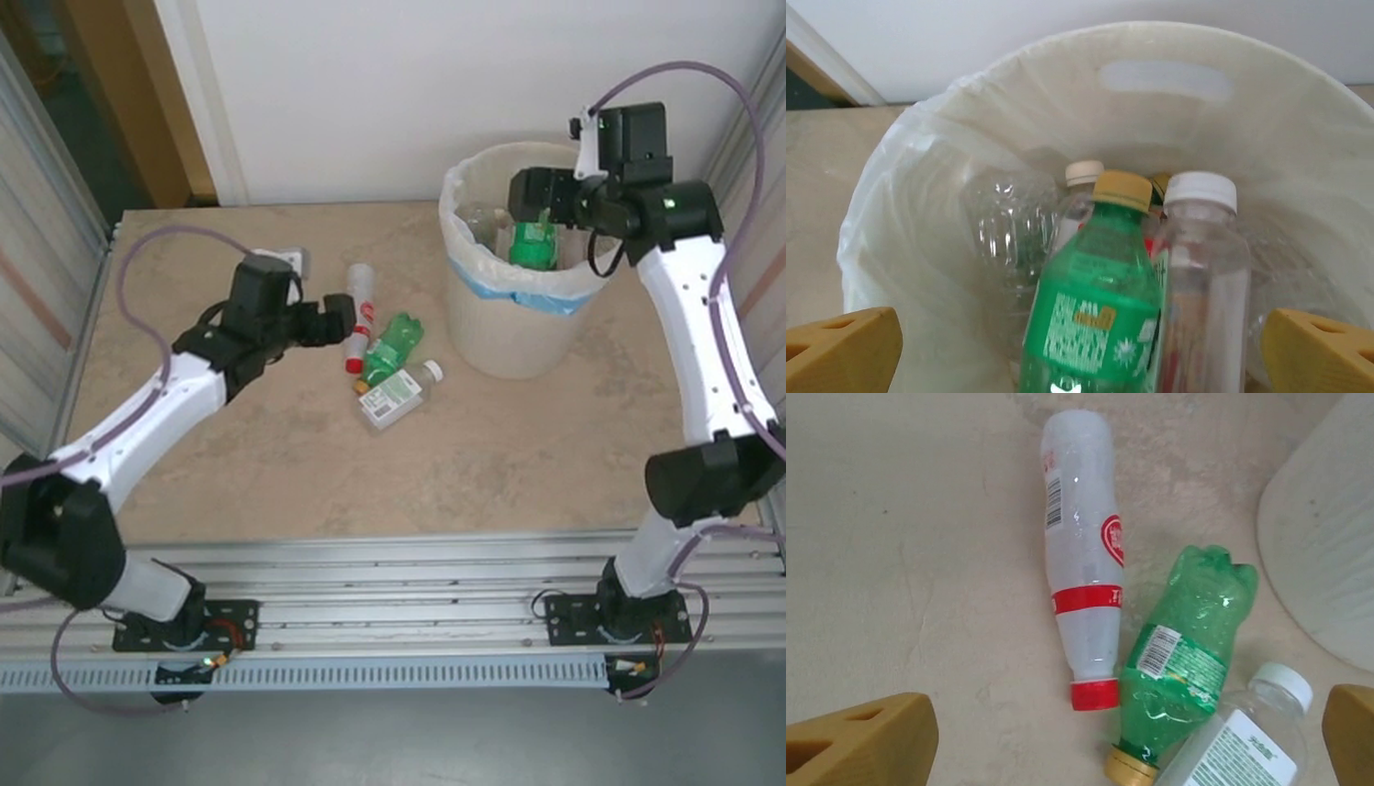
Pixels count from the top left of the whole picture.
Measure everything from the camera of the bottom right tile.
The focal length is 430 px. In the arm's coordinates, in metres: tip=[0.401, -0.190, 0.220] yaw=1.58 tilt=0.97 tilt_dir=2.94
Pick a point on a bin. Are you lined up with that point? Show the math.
Bin: at (1368, 533)
Spot straight below the gripper: (1029, 750)
Error right in the image ≈ 0.181 m
Error up in the image ≈ 0.118 m
Image right, in the arm's axes = (cos(yaw), sin(yaw)) = (cos(1.58), sin(1.58)) = (-0.009, 1.000)
Image up, in the arm's axes = (-sin(yaw), cos(yaw)) = (-1.000, -0.009)
Move = error right × image right + error up × image up = 0.181 × (-0.009, 1.000) + 0.118 × (-1.000, -0.009) = (-0.120, 0.180) m
Target = tip + move = (0.401, -0.190) + (-0.120, 0.180) = (0.281, -0.010) m
Distance to move = √((-0.120)² + 0.180²) = 0.216 m
Lined up (within 0.02 m)? 0.216 ≥ 0.02, so no
